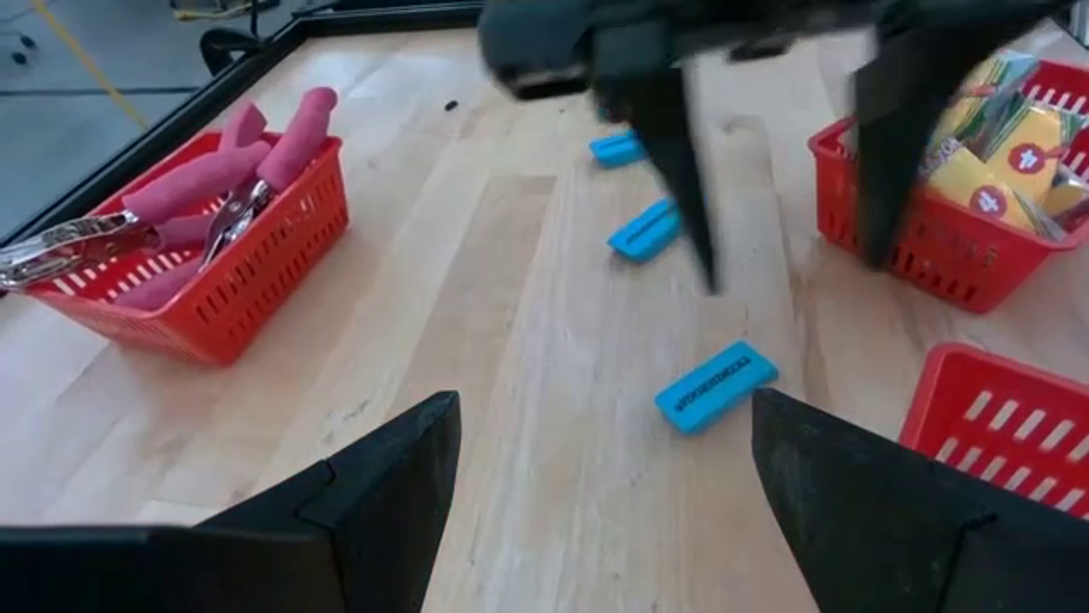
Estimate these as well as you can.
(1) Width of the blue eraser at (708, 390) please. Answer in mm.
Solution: My estimate is 21 mm.
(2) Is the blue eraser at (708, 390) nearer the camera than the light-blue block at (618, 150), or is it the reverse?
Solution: The blue eraser, it seems.
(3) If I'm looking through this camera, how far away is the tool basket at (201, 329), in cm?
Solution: The tool basket at (201, 329) sits about 26.5 cm away.
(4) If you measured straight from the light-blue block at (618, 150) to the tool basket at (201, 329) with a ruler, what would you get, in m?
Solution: Looks like 0.265 m.
